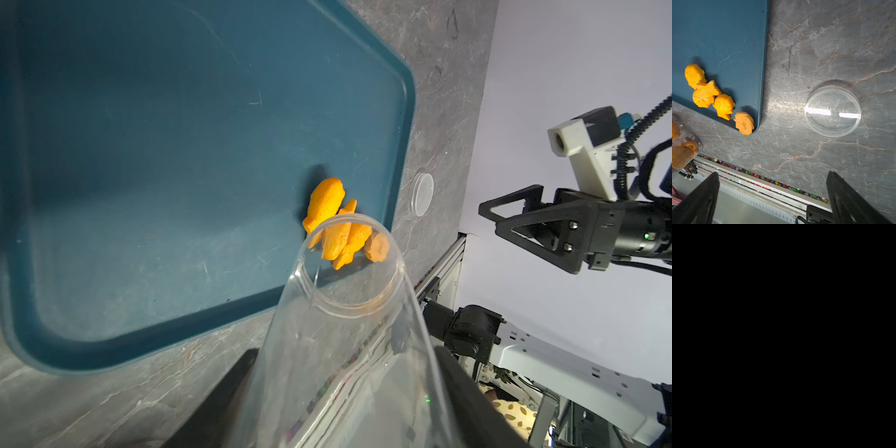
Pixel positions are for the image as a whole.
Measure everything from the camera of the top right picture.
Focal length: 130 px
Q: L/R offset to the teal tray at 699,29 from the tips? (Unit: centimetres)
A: left by 11.4
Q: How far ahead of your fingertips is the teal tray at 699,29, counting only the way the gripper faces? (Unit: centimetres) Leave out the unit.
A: 15.9
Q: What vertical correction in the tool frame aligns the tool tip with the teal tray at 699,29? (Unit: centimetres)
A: up by 10.4
